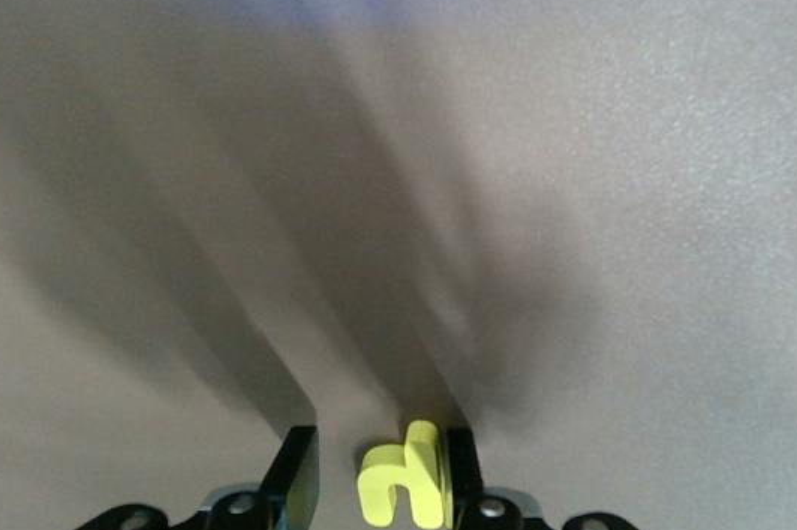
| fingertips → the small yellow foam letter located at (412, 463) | 0.8in |
